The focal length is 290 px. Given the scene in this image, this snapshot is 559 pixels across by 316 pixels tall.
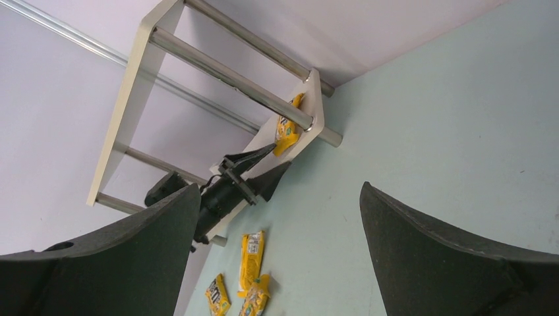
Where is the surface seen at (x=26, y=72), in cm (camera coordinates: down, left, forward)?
(-23.7, 70.7, 77.9)

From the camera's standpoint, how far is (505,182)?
0.805ft

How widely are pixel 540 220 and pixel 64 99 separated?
3.395 ft

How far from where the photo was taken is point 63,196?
0.779 metres

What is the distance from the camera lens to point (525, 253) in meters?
0.064

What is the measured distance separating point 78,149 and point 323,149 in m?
0.711

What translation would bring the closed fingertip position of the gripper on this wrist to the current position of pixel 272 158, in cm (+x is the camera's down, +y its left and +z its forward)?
(-1.5, 1.7, 40.6)

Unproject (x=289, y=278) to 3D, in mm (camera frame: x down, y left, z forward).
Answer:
(193, -13, 456)

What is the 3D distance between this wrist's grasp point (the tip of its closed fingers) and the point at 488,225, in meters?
0.205

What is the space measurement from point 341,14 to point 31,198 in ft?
2.897

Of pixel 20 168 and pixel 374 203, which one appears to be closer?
pixel 374 203

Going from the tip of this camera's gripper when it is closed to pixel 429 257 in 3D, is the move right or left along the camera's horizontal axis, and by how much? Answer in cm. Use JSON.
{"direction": "right", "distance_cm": 4.3}

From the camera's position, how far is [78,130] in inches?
31.88

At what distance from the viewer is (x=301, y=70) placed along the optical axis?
1.911 feet

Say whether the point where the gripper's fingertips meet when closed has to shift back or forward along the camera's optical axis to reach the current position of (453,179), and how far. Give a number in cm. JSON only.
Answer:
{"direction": "forward", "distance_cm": 13.8}

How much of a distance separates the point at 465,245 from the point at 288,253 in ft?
1.453

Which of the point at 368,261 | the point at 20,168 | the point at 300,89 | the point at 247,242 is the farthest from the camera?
the point at 20,168

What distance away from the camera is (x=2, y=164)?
73.0 cm

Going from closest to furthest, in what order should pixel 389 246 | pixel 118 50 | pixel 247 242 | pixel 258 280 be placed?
pixel 389 246 < pixel 258 280 < pixel 247 242 < pixel 118 50

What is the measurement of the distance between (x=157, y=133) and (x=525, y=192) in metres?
0.902

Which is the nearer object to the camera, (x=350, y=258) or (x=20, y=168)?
(x=350, y=258)

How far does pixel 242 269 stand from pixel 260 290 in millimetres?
102

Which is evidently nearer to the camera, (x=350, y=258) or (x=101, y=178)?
(x=350, y=258)

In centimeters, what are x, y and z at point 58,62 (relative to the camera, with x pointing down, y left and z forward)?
(-27.7, 64.6, 81.4)

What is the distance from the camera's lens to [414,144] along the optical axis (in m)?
0.355

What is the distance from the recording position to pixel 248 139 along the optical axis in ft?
3.373

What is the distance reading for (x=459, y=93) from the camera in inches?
12.96
